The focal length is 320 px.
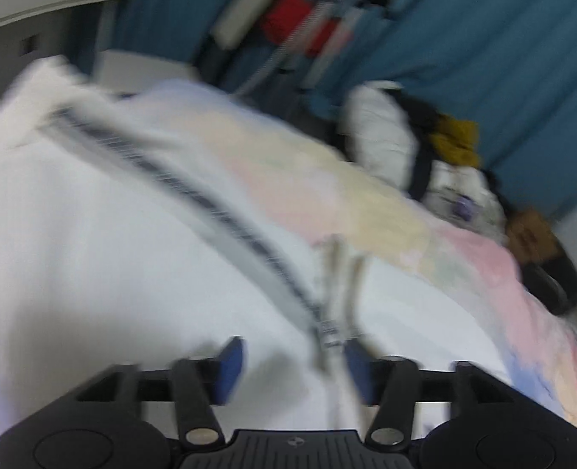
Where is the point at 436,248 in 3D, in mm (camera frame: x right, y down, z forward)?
(255, 20, 510)

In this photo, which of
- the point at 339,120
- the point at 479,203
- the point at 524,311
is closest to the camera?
the point at 524,311

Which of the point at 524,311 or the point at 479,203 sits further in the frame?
the point at 479,203

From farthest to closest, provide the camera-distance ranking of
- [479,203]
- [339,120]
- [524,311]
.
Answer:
[339,120] → [479,203] → [524,311]

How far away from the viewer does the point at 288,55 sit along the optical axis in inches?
50.66

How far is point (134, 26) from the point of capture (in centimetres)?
133.4

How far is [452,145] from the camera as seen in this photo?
44.24 inches

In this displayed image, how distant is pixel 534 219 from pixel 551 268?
0.318m

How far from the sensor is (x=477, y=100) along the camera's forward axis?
1.296 m

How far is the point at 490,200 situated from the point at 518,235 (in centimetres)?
56.8

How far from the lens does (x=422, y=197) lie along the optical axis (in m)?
1.034

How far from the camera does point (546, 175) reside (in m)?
1.351

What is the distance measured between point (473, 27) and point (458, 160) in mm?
732

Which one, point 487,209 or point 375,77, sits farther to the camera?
point 375,77

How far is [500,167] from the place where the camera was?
1.450 meters

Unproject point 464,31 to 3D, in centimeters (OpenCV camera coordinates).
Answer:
(81.5, -99.2, 111.2)

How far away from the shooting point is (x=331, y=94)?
4.924ft

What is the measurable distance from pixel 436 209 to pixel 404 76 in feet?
2.403

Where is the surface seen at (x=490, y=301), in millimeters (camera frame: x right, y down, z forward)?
(425, 130, 561)

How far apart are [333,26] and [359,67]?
291 mm

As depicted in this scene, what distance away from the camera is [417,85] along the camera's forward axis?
1359 mm

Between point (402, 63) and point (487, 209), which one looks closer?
point (487, 209)

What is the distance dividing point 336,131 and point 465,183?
57.5cm
